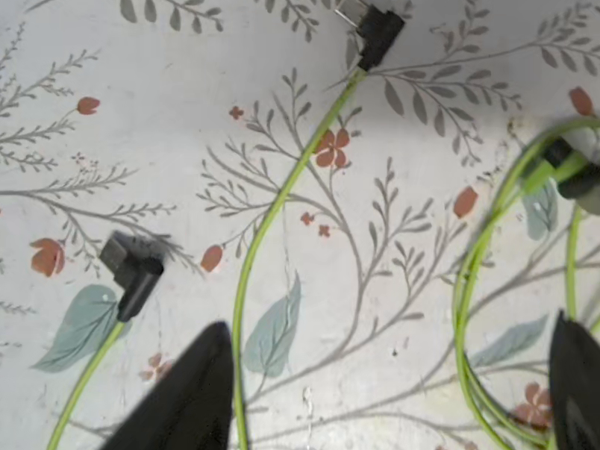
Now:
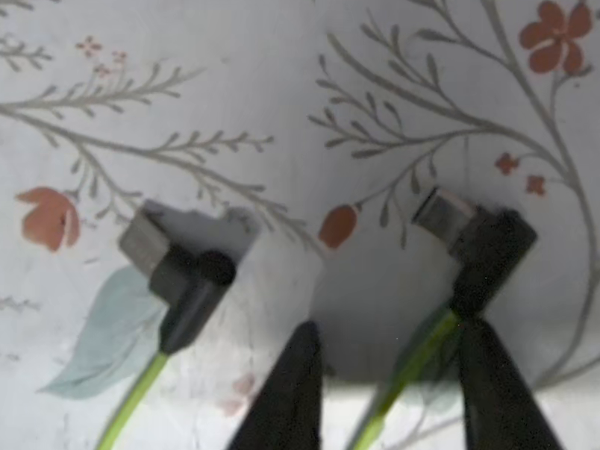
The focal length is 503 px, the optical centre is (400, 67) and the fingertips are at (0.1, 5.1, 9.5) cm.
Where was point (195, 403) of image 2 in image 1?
[125, 373]
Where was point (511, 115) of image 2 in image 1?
[308, 190]
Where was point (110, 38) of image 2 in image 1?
[89, 153]
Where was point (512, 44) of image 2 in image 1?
[306, 151]
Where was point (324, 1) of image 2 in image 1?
[205, 130]
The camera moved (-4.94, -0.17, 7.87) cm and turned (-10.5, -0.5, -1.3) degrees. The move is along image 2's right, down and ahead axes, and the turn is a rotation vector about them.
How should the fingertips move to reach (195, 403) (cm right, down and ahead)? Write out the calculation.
Same point in image 1: (125, 373)
Lens distortion: small
Corrected for the turn = (125, 373) rotated by (10.5, 0.5, 1.3) degrees = (148, 252)
Disparity in y = 252 - 403 = -151 px
Pixels from centre = 252 - 67 = 185 px
Depth = (focal length × move down - pixels from centre × move ahead) / disparity = (503 × (-0.17) - 185 × 7.87) / (-151) = (-85.51 - 1455.95) / (-151) = -1541.46 / (-151) = 10.2 cm
Right of the camera ≈ -4.2 cm
Down from the camera ≈ 6.3 cm
From the fingertips = (right, down, depth) - fingertips = (-4.2, 6.3, 10.2) - (0.1, 5.1, 9.5) = (-4.3, 1.2, 0.7) cm
Between the fingers? maybe
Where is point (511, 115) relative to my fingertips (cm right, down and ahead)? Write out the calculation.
Same point in image 1: (308, 190)
Lens distortion: small
Corrected for the turn = (308, 190) rotated by (10.5, 0.5, 1.3) degrees = (313, 93)
Disparity in x = 313 - 511 = -198 px
Pixels from centre = 313 - 400 = -87 px
Depth = (focal length × move right - pixels from centre × move ahead) / disparity = (503 × (-4.94) - (-87) × 7.87) / (-198) = (-2484.82 - (-684.69)) / (-198) = -1800.13 / (-198) = 9.1 cm
Right of the camera = (x - centre x) × depth / focal length = (511 - 400) × 9.1 / 503 = 2.0 cm
Down from the camera = (y - centre y) × depth / focal length = (115 - 67) × 9.1 / 503 = 0.9 cm
From the fingertips = (right, down, depth) - fingertips = (2.0, 0.9, 9.1) - (0.1, 5.1, 9.5) = (1.9, -4.2, -0.4) cm
Between the fingers? no
